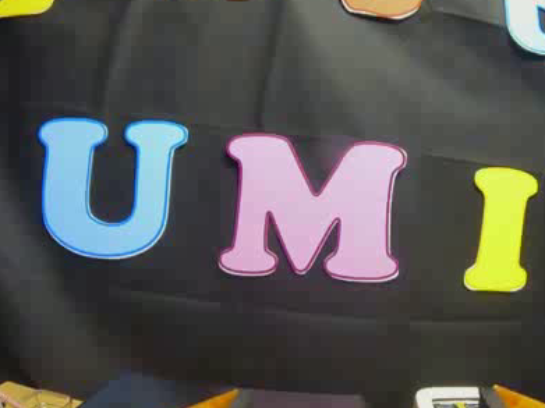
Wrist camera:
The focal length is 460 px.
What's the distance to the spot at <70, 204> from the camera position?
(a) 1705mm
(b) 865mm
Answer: (b) 865mm
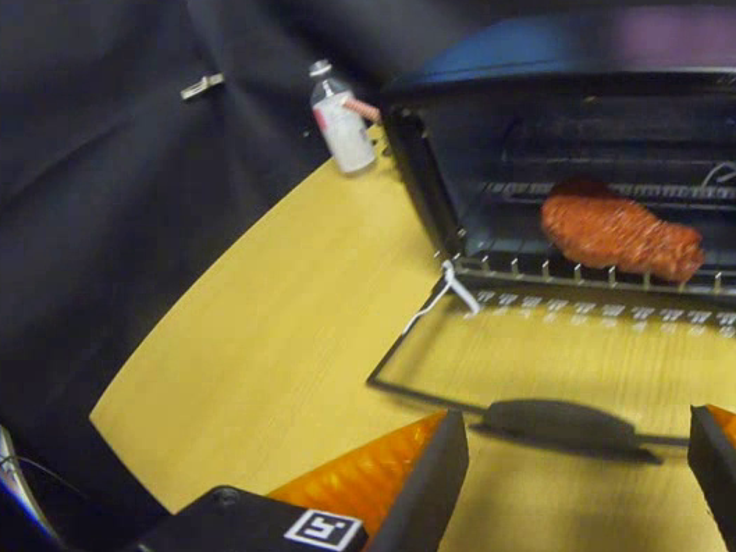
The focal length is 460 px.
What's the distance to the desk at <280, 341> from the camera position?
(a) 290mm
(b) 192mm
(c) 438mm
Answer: (c) 438mm
